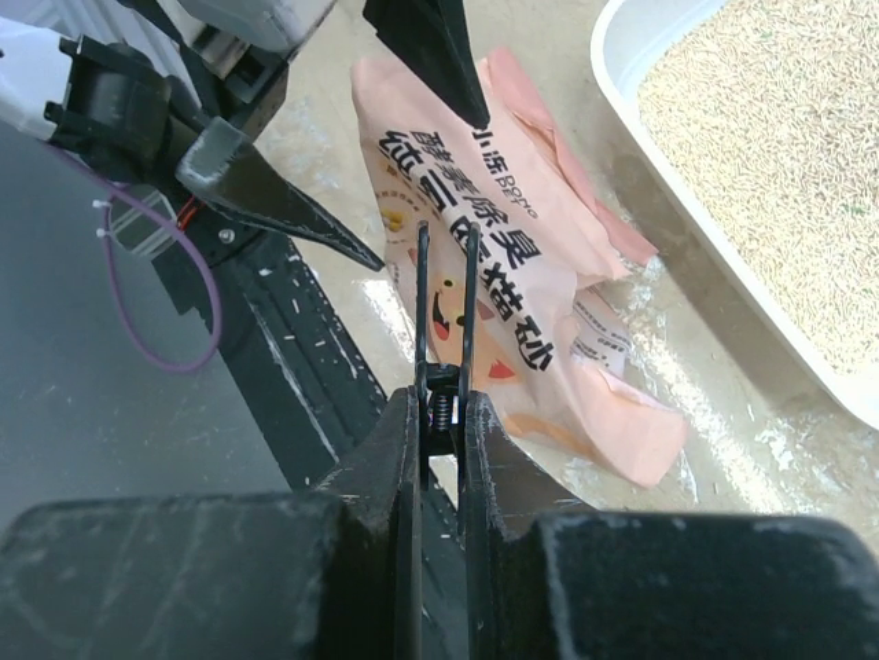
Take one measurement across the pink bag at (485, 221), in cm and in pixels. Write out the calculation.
Physical size: about 27.5 cm
Edge pixels: (367, 60), (667, 469)
Size in pixels = sqrt((667 - 367)^2 + (469 - 60)^2) = 507 px
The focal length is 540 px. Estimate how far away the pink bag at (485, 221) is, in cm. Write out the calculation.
Distance from the camera = focal length * physical size / size in pixels = 540 * 27.5 / 507 = 29.3 cm
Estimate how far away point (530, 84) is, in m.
0.34
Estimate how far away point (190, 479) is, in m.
0.48
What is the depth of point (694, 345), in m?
0.40
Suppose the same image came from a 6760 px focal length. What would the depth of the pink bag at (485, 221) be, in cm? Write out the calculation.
Distance from the camera = focal length * physical size / size in pixels = 6760 * 27.5 / 507 = 366.7 cm
